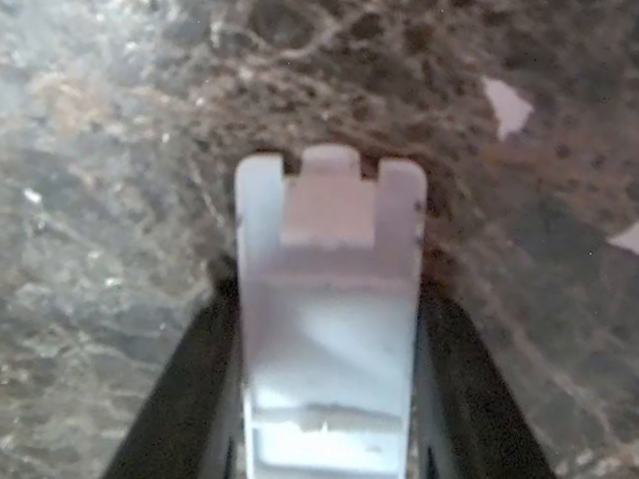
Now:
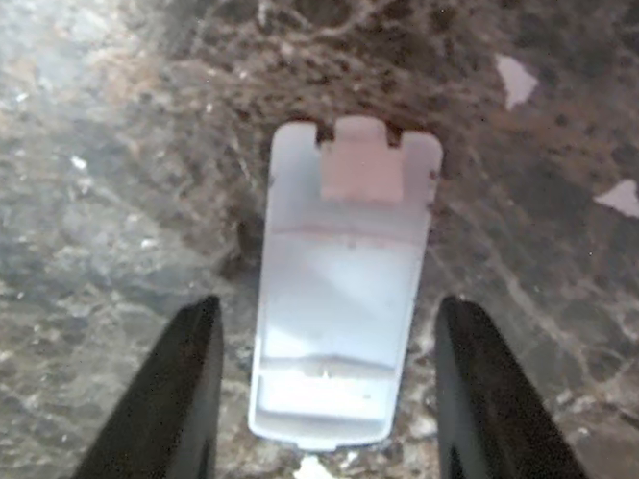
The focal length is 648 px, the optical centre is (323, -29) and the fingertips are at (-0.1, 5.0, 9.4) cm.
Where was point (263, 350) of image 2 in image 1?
[254, 400]
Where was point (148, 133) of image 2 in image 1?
[103, 165]
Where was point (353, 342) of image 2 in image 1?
[351, 390]
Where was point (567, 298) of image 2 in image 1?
[582, 350]
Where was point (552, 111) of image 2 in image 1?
[553, 142]
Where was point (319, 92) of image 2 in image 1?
[285, 121]
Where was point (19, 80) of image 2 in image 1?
out of view
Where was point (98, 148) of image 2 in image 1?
[51, 180]
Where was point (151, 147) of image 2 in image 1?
[107, 180]
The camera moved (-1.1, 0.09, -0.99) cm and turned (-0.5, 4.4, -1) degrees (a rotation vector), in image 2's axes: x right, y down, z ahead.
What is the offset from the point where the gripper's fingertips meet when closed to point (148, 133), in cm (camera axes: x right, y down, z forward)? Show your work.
Same point in image 1: (103, 165)
Lens distortion: small
With the camera's turn undone = (103, 165) rotated by (0.5, -4.4, 1) degrees = (43, 160)
Disparity in x = 43 - 148 = -105 px
Pixels from centre = 43 - 323 = -280 px
Depth = (focal length * move right - pixels from centre * move ahead) / disparity = (648 * (-1.1) - (-280) * (-0.99)) / (-105) = (-712.8 - 277.2) / (-105) = -990 / (-105) = 9.4 cm
Right of the camera ≈ -2.5 cm
Down from the camera ≈ 2.2 cm
Offset = (right, down, depth) - fingertips = (-2.5, 2.2, 9.4) - (-0.1, 5.0, 9.4) = (-2.4, -2.8, 0.0) cm
Between the fingers? no
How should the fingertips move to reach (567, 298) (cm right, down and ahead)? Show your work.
Same point in image 1: (582, 350)
Lens distortion: small
With the camera's turn undone = (582, 350) rotated by (0.5, -4.4, 1) degrees = (518, 336)
Disparity in x = 518 - 567 = -49 px
Pixels from centre = 518 - 323 = 195 px
Depth = (focal length * move right - pixels from centre * move ahead) / disparity = (648 * (-1.1) - 195 * (-0.99)) / (-49) = (-712.8 - (-193.05)) / (-49) = -519.75 / (-49) = 10.6 cm
Right of the camera ≈ 4.0 cm
Down from the camera ≈ 5.0 cm
Offset = (right, down, depth) - fingertips = (4.0, 5.0, 10.6) - (-0.1, 5.0, 9.4) = (4.1, 0.0, 1.2) cm
Between the fingers? maybe
